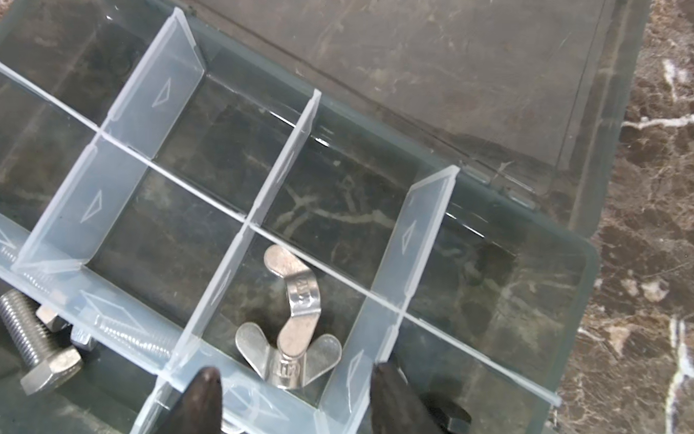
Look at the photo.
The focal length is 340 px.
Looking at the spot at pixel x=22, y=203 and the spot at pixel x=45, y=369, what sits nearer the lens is the spot at pixel x=45, y=369.
